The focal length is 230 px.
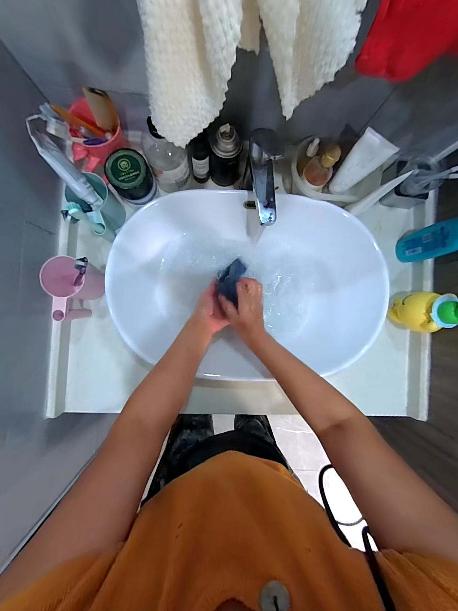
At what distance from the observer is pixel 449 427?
0.468 meters

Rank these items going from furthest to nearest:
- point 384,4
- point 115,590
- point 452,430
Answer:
point 452,430 > point 384,4 > point 115,590

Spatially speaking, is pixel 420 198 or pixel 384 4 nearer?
pixel 384 4

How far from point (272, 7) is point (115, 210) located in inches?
16.54

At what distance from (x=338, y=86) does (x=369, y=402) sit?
651 mm

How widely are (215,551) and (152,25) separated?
1.420 feet

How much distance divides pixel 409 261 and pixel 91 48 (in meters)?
0.701

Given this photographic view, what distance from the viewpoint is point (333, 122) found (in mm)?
451

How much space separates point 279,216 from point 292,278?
155mm

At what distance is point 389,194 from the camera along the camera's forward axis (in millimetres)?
537

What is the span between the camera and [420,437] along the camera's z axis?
1.693ft

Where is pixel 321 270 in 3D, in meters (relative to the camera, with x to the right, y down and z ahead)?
(0.228, -0.085, 0.569)

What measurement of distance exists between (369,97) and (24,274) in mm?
667

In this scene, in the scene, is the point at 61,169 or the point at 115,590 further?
the point at 61,169

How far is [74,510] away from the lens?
0.211 meters

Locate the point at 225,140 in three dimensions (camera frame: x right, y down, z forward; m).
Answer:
(-0.006, -0.300, 0.419)

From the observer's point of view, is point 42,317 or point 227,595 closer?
point 227,595

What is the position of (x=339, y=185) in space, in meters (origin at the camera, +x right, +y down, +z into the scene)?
(0.233, -0.253, 0.485)

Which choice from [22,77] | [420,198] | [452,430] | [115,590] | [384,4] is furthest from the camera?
[420,198]

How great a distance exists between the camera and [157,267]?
52.4cm

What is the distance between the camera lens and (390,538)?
208 millimetres

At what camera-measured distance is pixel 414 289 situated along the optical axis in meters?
0.548

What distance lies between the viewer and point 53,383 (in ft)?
1.530
